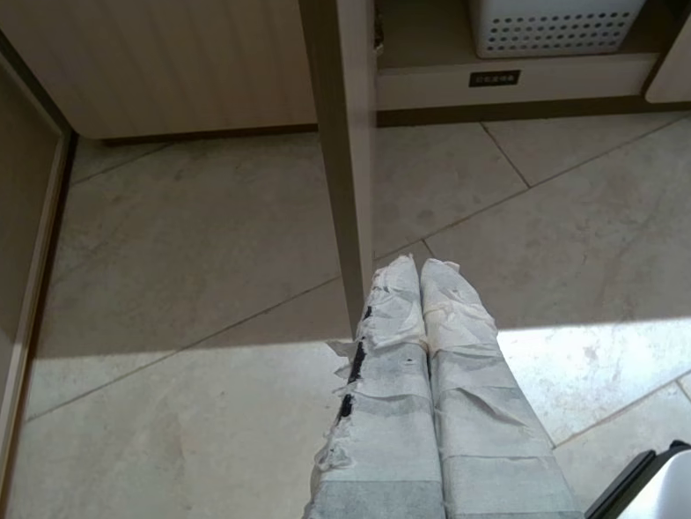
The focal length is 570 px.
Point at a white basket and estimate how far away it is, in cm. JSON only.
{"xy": [528, 22], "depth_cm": 78.2}
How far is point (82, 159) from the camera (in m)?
0.879
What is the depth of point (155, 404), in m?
0.723
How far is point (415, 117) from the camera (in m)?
0.872
